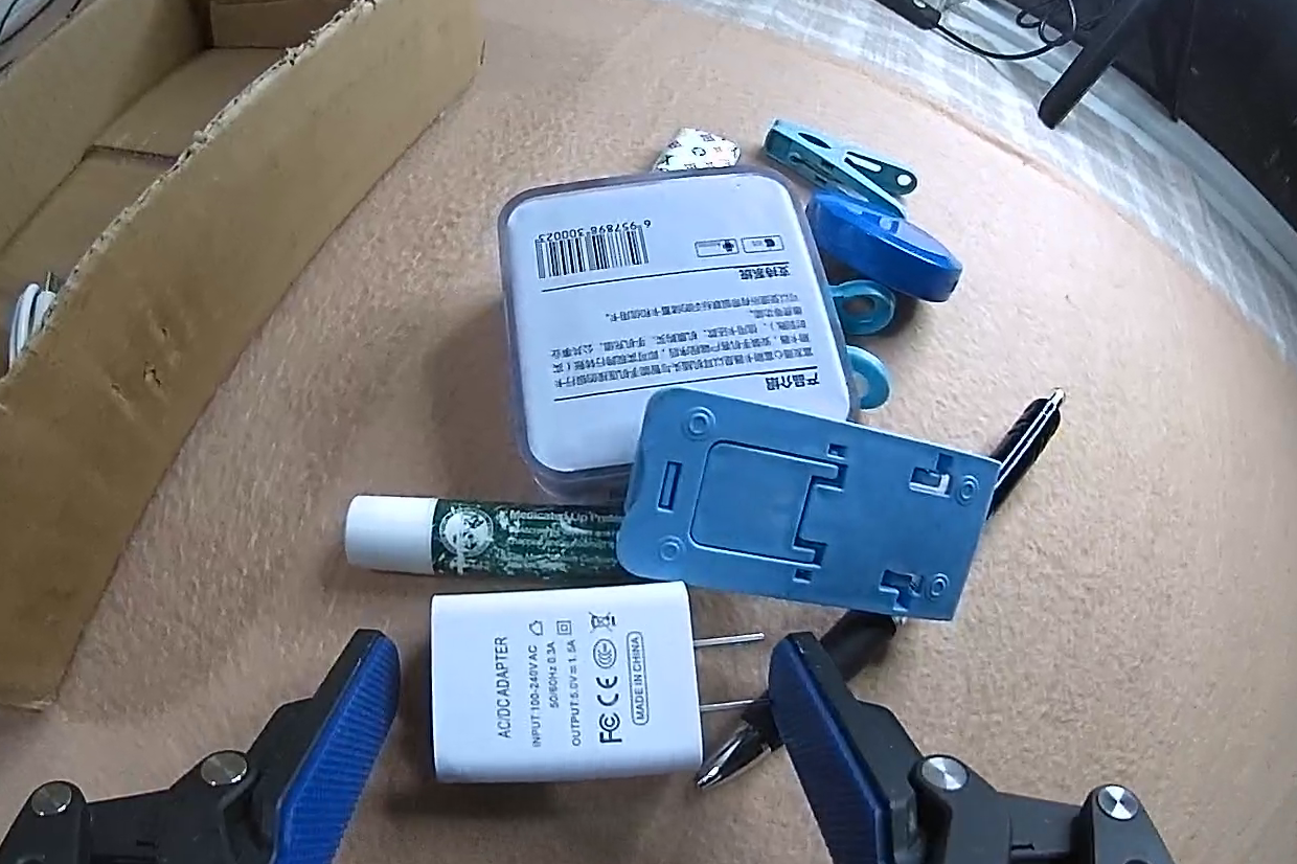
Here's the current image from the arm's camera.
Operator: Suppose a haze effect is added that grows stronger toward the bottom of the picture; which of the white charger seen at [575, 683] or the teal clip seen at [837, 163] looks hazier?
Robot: the white charger
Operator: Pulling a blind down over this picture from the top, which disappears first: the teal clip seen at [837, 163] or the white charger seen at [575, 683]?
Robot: the teal clip
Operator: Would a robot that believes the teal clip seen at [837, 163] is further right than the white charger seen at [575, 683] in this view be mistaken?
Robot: no
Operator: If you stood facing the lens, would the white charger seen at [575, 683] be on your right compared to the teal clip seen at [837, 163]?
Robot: yes
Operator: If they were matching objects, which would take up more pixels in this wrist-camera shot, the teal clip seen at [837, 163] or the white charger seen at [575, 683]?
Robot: the white charger
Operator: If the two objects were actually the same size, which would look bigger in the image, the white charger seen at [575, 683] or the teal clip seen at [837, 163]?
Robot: the white charger
